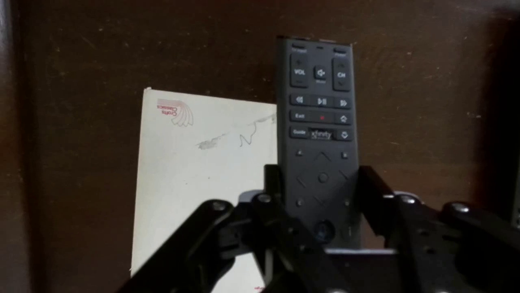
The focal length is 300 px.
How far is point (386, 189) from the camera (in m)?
0.136
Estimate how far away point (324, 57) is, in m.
0.172
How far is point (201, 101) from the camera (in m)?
0.231
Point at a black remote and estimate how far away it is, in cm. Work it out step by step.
Position in the image: (318, 163)
Endpoints: (314, 41), (320, 241)
Size in the image = √((320 − 314)² + (241 − 41)²) = 200 px
True size ≈ 11.1 cm
Depth = focal length × true size ÷ size in the image = 300 × 11.1 ÷ 200 = 16.6 cm
